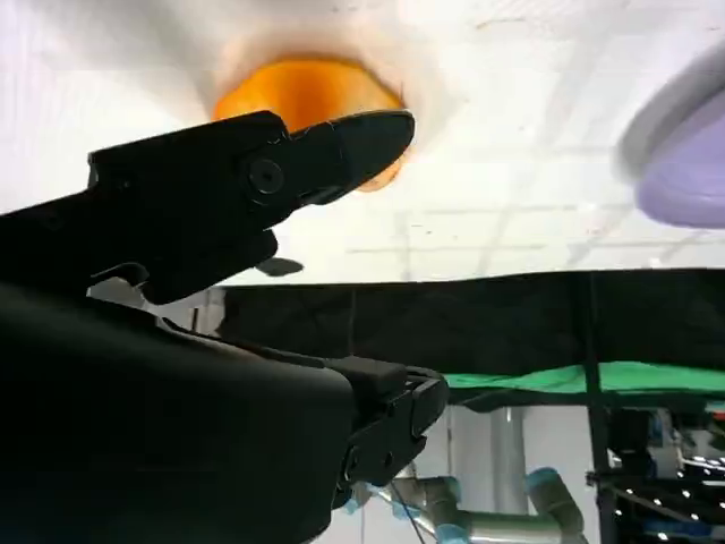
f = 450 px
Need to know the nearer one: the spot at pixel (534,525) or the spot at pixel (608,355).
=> spot at pixel (608,355)
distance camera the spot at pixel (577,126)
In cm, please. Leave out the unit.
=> 24.3
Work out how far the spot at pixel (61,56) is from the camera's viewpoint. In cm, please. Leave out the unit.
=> 19.6
